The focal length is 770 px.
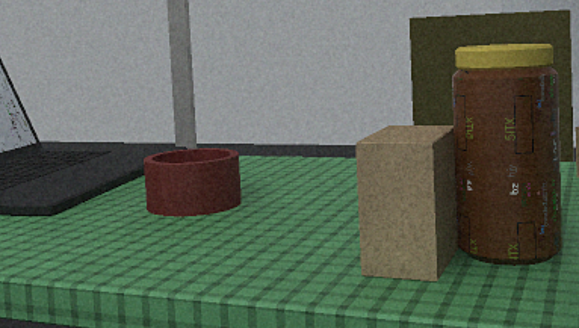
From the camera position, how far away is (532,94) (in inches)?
19.60

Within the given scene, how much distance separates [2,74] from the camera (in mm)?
1090

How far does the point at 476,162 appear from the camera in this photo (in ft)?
1.694

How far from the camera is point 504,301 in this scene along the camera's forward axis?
460 mm

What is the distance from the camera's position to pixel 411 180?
492 mm

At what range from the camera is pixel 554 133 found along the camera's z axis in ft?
1.680

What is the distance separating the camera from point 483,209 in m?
0.520

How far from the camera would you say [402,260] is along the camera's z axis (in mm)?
504
